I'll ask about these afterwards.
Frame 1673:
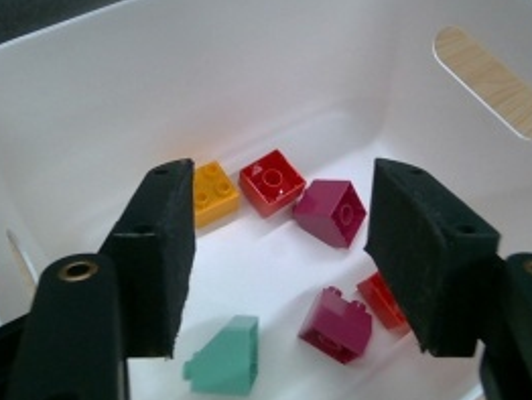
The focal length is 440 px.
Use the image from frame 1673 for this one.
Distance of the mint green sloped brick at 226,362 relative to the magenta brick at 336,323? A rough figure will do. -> ~6 cm
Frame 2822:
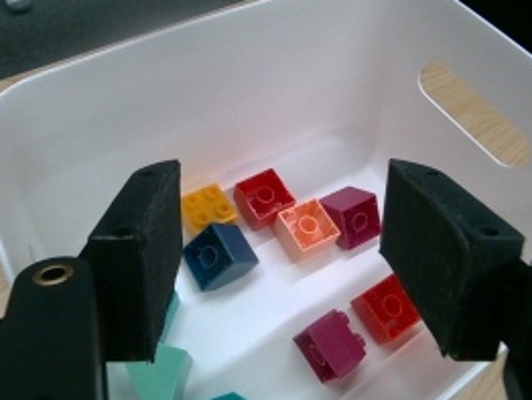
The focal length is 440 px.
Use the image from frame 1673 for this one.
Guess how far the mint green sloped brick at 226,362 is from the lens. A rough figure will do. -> Around 23 cm.
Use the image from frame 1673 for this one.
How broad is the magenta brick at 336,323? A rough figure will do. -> Looks like 4 cm.
